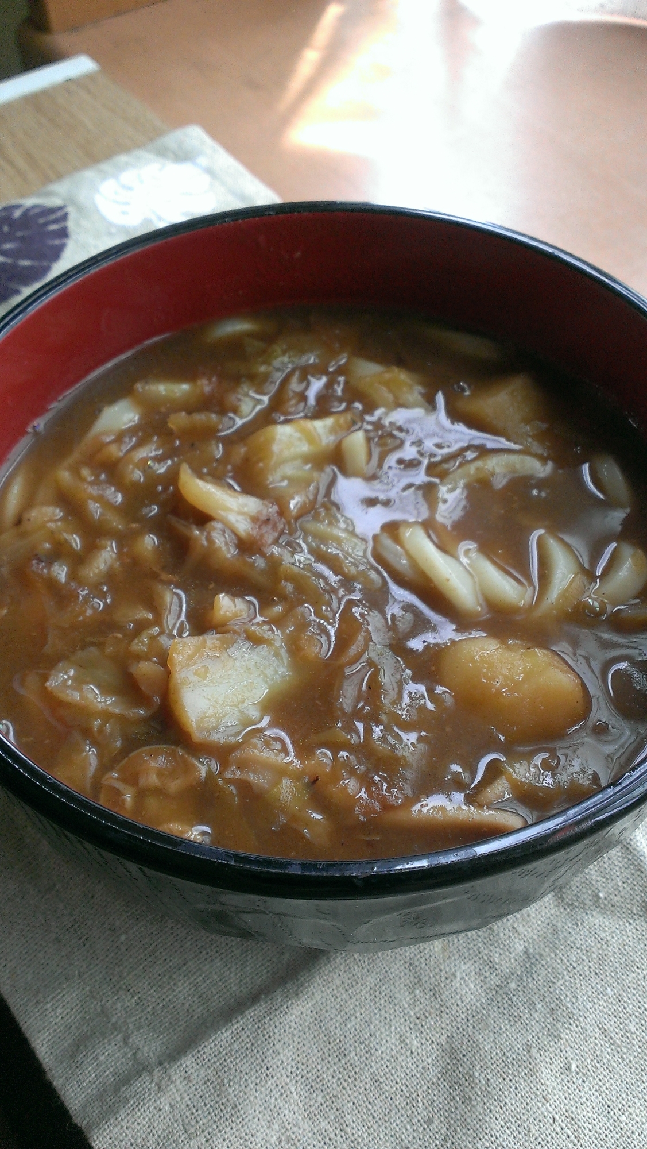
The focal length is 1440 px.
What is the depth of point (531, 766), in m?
0.305
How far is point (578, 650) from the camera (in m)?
0.325
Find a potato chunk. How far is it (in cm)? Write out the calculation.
Pixel: (515, 687)
Endpoints: (440, 657), (585, 714)
Size in the image = sqrt((585 - 440)**2 + (714 - 657)**2) = 156 px
True size ~ 3.4 cm
Depth = focal length * true size / size in the image = 1440 * 3.4 / 156 = 31.4 cm
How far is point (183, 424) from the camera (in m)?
0.371
